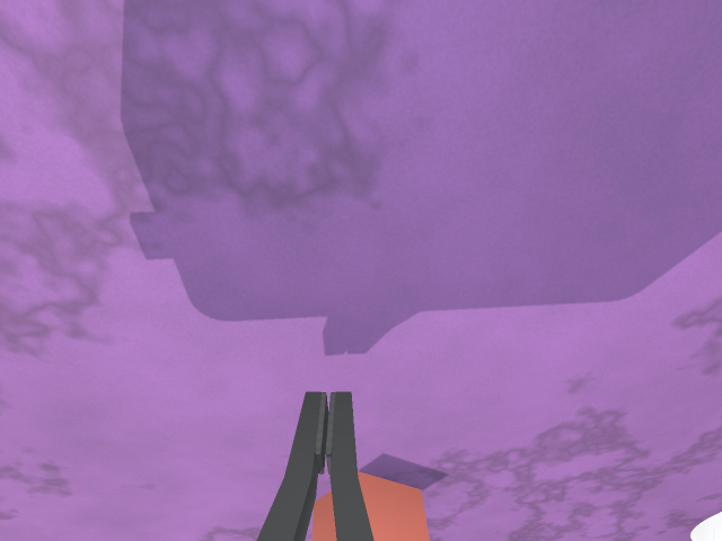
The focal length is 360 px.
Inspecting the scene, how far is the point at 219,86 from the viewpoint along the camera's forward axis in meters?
0.068

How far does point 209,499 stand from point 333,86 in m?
0.190

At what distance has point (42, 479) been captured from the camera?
0.154m

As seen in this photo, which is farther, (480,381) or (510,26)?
(480,381)

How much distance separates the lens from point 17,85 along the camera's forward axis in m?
0.067

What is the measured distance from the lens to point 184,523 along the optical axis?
0.617 feet

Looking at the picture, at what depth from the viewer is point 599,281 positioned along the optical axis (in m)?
0.102

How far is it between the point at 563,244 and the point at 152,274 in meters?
0.106

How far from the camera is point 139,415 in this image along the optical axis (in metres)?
0.130

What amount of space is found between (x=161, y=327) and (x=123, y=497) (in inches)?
4.74

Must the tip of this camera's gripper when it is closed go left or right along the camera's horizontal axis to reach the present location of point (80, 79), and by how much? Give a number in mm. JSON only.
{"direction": "left", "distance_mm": 43}

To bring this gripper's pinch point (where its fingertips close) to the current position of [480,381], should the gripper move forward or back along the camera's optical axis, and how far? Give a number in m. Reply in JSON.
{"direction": "forward", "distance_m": 0.024}

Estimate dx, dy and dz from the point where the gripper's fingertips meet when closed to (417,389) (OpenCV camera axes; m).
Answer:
(0.029, 0.004, 0.025)

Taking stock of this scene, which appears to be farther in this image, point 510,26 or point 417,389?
point 417,389

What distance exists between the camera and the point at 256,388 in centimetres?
12.4

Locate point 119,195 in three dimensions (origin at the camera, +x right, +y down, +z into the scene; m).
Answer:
(-0.054, -0.017, 0.081)

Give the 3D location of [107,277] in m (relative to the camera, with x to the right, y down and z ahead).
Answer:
(-0.065, 0.002, 0.094)

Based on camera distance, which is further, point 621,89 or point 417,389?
point 417,389

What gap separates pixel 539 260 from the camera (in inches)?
3.80

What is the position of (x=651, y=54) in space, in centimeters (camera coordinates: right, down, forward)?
(5.5, -4.1, 6.8)

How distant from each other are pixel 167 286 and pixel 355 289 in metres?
0.050

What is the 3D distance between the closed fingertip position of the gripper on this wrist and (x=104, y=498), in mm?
144

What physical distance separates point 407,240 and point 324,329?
3.8 centimetres

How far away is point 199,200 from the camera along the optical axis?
82 millimetres

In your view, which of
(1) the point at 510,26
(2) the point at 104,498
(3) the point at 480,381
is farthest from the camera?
(2) the point at 104,498

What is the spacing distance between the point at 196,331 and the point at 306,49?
8.1cm

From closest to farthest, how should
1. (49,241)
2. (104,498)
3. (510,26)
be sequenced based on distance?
(510,26), (49,241), (104,498)
